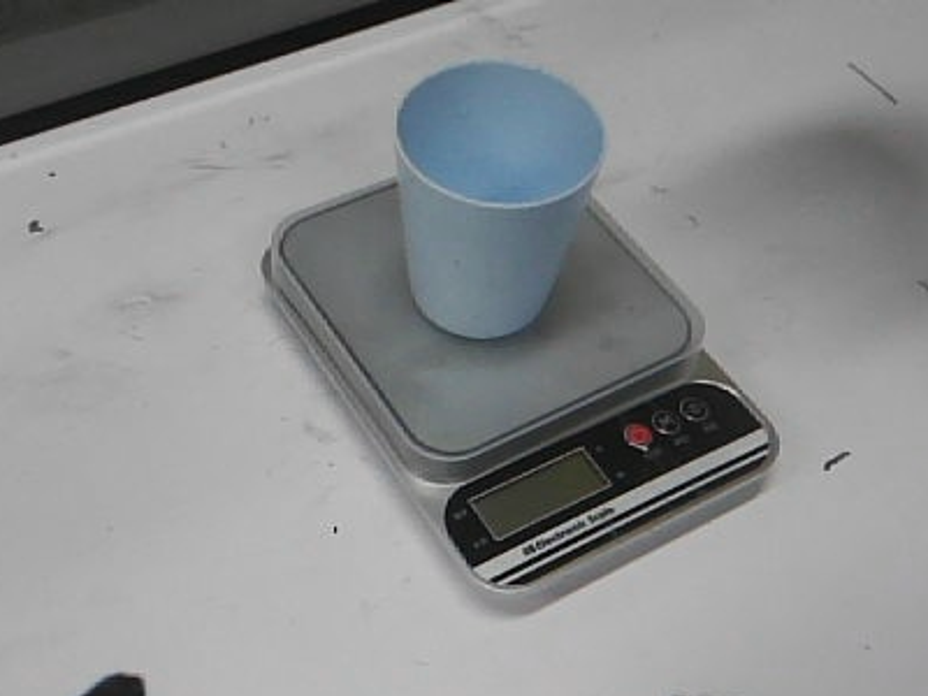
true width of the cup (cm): 6.6
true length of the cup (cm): 9.9
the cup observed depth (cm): 43.2
